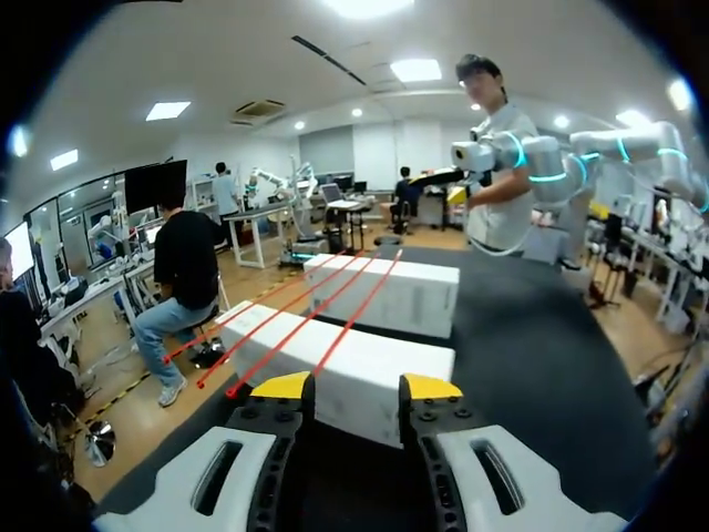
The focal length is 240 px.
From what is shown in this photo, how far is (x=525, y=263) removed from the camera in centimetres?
68.4

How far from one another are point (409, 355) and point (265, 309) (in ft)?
0.619

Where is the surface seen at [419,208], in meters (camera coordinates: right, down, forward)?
(1.244, -1.360, 4.677)

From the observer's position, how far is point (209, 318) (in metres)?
1.269

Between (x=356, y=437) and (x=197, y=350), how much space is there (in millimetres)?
1652

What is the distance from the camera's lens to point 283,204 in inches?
128.72

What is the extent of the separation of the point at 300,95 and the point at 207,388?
160.23 inches

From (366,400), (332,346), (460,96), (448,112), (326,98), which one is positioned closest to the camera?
(366,400)

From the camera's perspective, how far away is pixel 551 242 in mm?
1347

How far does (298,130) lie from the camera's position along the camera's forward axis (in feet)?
15.317

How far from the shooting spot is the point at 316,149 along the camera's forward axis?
5.159 metres

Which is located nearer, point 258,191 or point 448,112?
point 448,112

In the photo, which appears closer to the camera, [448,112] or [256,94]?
[256,94]

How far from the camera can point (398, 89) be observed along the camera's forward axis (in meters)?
2.947

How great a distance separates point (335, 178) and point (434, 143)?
97.12 inches

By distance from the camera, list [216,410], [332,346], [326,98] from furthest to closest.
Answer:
[326,98] → [216,410] → [332,346]

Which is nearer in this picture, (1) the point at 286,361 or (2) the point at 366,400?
(2) the point at 366,400

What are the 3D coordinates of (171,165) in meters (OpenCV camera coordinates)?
(-1.584, -0.911, 1.335)

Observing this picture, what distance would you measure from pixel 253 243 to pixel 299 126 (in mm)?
2788

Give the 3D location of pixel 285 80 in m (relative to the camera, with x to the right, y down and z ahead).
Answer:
(-1.022, -2.659, 2.282)

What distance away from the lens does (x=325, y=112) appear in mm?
3710

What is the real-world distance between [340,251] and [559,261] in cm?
260.4

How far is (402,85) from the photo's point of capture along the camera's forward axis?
2.808m
